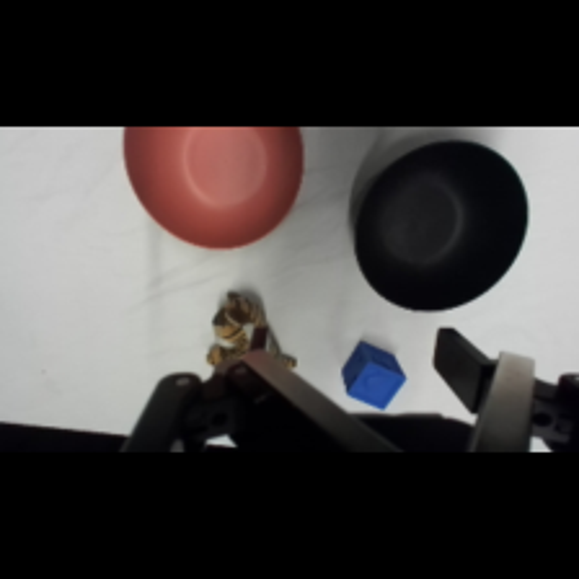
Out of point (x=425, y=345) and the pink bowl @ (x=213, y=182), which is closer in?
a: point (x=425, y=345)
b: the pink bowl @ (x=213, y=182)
b: the pink bowl @ (x=213, y=182)
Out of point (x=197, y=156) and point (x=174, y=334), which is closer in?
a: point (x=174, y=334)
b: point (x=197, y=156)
b: point (x=197, y=156)
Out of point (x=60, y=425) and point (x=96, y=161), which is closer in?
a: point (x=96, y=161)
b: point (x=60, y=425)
a: point (x=96, y=161)
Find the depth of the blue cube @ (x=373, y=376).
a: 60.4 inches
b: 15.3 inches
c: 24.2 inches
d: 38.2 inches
b: 15.3 inches
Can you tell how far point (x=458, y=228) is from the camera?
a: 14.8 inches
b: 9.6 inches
a: 14.8 inches
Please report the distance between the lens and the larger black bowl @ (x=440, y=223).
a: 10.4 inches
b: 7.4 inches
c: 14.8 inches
c: 14.8 inches
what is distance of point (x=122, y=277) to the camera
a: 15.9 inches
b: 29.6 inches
a: 15.9 inches
